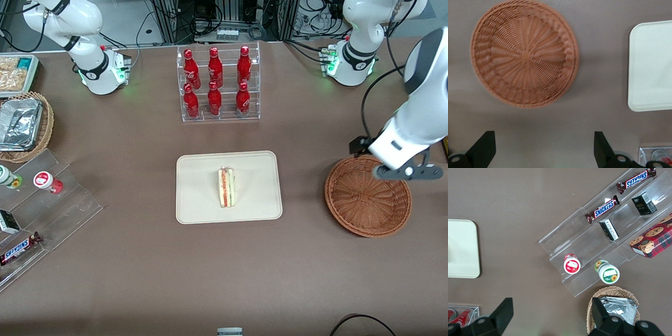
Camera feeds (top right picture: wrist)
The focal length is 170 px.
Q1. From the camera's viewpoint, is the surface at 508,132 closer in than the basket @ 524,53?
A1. No.

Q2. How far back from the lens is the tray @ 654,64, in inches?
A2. Around 19.3 in.

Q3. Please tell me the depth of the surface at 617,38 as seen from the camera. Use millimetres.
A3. Around 471 mm.

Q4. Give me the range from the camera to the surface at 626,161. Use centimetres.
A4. Around 10.2 cm.

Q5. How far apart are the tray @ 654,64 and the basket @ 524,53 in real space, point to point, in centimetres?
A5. Around 38.0 cm.

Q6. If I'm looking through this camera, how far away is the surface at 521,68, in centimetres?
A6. Around 49.9 cm.

